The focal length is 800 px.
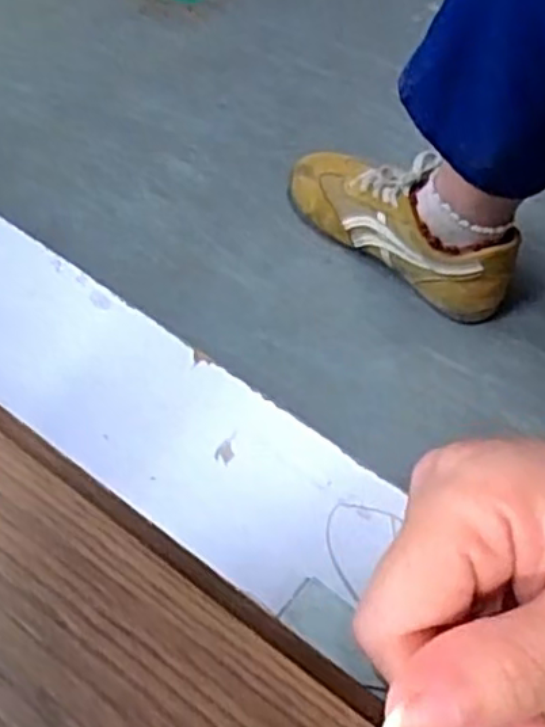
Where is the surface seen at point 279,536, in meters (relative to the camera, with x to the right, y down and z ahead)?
(0.003, 0.096, 0.447)

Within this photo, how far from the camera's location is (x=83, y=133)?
0.855 meters

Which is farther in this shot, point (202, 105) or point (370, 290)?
point (202, 105)

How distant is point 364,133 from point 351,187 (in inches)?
6.53

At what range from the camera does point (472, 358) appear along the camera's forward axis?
0.726 metres

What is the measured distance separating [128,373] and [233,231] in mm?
339

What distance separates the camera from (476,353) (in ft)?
2.392

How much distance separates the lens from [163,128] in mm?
869

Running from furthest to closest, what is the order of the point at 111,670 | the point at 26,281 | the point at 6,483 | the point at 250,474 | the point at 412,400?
the point at 412,400
the point at 26,281
the point at 250,474
the point at 6,483
the point at 111,670

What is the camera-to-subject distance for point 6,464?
0.191 m

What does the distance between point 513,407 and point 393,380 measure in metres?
0.101

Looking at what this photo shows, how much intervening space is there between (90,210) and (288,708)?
2.277ft

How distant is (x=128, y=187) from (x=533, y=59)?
43.5cm

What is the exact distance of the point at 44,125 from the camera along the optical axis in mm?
867

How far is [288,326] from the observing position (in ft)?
2.405

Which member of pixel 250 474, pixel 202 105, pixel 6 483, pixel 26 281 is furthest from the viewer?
pixel 202 105

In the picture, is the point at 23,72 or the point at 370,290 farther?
the point at 23,72

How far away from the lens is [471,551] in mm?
174

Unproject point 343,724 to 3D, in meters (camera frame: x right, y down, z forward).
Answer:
(0.014, 0.074, 0.167)

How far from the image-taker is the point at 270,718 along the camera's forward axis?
0.543ft

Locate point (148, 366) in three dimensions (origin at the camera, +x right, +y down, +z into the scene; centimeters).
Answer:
(-7.9, 0.2, 50.1)

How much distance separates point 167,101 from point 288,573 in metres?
0.628
